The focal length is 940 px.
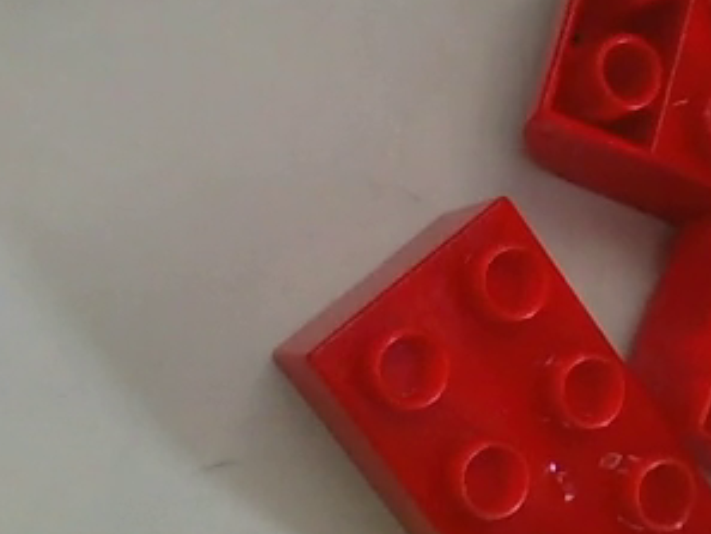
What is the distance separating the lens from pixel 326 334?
0.107 m

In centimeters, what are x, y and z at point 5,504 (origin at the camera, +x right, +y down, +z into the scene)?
(-4.2, 2.9, 11.1)

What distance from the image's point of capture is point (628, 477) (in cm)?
11.4

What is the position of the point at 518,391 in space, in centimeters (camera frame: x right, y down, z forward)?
(1.9, 1.5, 11.2)

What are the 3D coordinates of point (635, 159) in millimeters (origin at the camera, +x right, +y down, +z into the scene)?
(35, -14, 120)

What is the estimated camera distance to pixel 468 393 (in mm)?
111

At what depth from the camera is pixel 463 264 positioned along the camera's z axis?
11.0cm

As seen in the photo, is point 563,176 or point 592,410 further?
point 563,176

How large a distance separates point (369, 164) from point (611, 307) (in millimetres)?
41

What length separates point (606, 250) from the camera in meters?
0.137

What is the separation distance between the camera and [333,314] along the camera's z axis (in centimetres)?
11.5

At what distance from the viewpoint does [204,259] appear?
12.0 cm

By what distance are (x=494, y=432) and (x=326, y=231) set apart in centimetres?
3.5

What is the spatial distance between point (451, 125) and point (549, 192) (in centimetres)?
1.7

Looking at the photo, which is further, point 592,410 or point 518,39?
point 518,39

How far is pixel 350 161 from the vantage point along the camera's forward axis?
127mm

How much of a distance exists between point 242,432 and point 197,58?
0.048 m

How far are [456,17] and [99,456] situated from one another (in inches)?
3.00

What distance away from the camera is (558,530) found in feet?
0.373
